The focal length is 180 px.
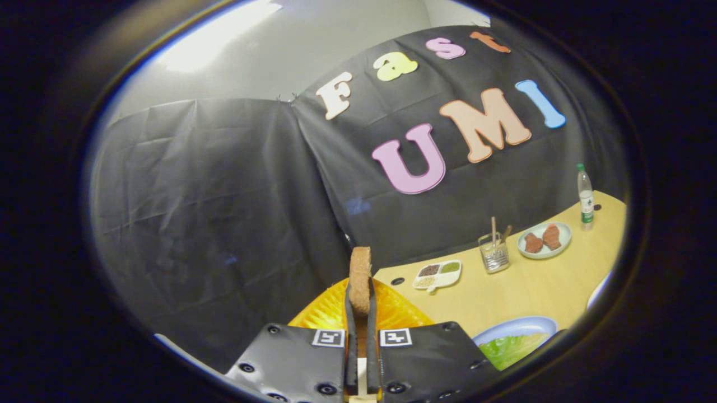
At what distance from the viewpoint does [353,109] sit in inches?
33.75

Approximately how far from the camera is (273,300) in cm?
59.3

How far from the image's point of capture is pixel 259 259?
630 mm

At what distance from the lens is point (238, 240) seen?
0.595m

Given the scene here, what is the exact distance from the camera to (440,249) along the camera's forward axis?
0.813m

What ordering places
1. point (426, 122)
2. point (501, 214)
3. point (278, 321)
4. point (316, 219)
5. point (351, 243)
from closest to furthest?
point (278, 321)
point (501, 214)
point (426, 122)
point (316, 219)
point (351, 243)

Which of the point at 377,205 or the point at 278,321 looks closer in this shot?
the point at 278,321

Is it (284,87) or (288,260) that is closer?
(288,260)

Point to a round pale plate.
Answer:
[544,240]

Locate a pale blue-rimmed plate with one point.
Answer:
(518, 326)

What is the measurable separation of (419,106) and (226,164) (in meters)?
0.941

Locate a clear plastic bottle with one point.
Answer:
(585,196)

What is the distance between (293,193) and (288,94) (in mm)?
956

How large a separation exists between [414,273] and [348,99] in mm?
1052

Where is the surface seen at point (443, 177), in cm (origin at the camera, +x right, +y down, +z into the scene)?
(34.7, -15.9, 74.1)

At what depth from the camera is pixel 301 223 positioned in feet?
2.723

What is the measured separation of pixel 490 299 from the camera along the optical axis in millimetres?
314

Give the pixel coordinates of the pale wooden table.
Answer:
[521,291]

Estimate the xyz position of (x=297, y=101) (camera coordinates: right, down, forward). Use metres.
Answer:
(-0.470, -0.870, 1.017)

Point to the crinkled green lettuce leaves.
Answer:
[510,347]

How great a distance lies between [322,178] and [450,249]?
31.46 inches

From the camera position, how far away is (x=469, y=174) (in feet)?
2.236

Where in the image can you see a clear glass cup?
[494,254]
